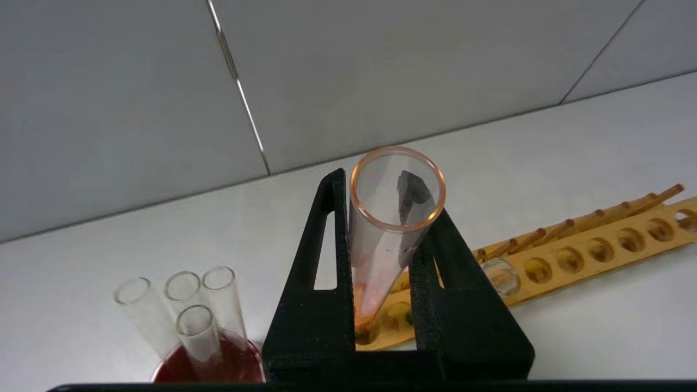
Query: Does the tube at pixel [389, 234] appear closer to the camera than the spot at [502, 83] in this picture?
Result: yes
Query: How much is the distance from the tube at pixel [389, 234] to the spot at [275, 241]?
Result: 307 mm
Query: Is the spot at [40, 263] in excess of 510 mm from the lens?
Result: no
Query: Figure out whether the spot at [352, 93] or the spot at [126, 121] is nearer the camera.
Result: the spot at [126, 121]
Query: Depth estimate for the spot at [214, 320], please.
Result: 190 mm
